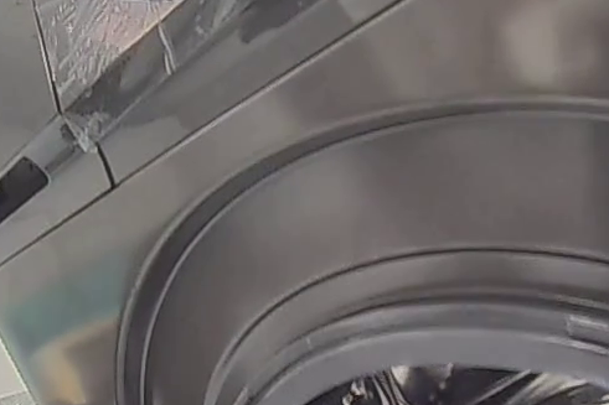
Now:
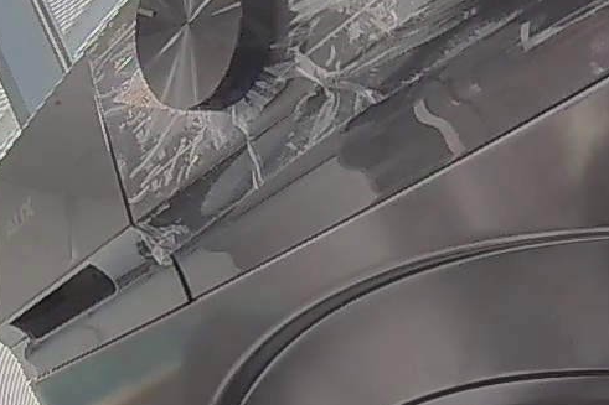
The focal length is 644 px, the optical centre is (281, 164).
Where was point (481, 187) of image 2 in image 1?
[370, 62]
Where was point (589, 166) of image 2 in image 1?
[460, 42]
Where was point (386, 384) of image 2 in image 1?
[288, 263]
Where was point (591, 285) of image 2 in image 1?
[466, 159]
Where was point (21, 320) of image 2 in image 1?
out of view
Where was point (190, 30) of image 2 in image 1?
out of view
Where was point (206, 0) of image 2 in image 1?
out of view
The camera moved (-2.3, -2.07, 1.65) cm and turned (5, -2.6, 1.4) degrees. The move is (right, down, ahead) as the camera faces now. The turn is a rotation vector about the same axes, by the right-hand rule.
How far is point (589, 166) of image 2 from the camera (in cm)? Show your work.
In image 1: (460, 42)
Lens distortion: too large to triangulate
Depth by eye ~ 15.7 cm
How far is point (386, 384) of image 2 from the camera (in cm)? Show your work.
In image 1: (288, 263)
Lens distortion: too large to triangulate
Depth by eye ~ 22.6 cm
